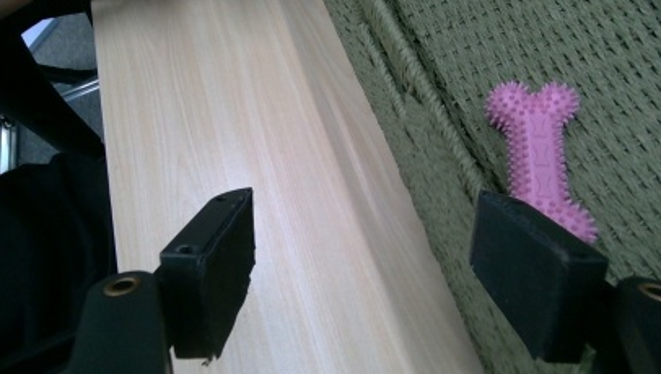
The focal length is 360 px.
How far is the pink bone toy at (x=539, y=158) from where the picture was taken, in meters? It's about 0.224 meters away.
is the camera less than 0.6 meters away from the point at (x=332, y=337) Yes.
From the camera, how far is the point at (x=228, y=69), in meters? Depth: 0.334 meters.
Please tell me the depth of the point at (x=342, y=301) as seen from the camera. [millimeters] The point at (x=342, y=301) sits about 247 millimeters away.
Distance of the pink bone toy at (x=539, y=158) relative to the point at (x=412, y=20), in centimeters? My estimate is 16.7 centimeters.
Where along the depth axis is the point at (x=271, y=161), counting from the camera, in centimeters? It's about 29.3 centimeters away.
